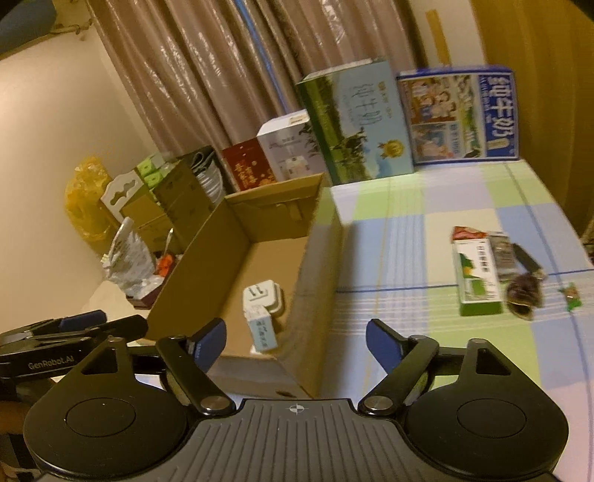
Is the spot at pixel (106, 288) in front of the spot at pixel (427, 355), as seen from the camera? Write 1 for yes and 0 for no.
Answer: 0
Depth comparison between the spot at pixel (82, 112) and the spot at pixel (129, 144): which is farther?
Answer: The spot at pixel (129, 144).
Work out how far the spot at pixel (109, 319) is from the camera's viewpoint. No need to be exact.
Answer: 1.1 meters.
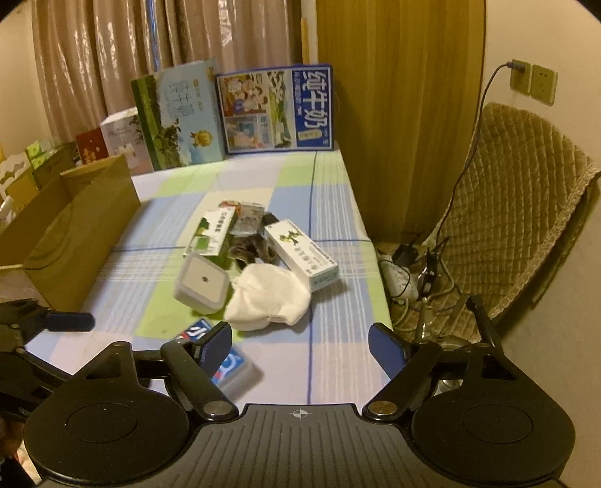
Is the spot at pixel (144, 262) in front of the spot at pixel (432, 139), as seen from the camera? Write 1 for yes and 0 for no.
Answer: 1
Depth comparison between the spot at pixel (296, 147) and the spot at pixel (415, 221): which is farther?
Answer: The spot at pixel (415, 221).
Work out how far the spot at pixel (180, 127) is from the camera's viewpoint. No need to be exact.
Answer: 0.6 meters.
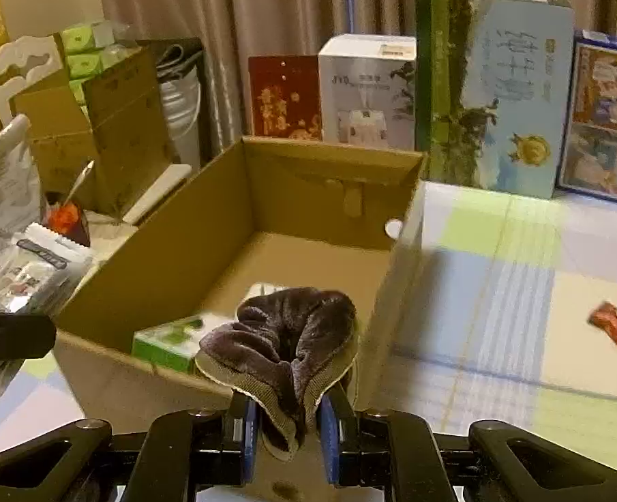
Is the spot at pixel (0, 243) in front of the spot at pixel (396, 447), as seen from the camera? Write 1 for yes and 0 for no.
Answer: 0
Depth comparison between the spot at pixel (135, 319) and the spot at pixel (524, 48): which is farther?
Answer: The spot at pixel (524, 48).
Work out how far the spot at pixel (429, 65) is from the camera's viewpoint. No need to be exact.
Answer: 0.6 meters.
